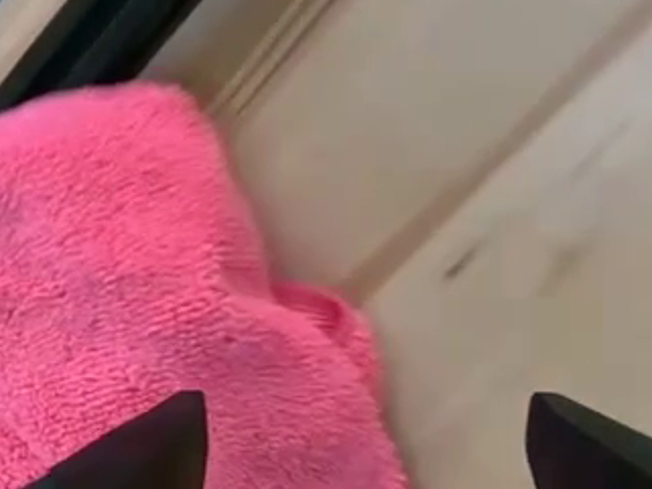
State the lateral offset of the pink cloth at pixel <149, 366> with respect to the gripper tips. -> left 53 millimeters
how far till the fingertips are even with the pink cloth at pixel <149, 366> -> around 59 millimeters
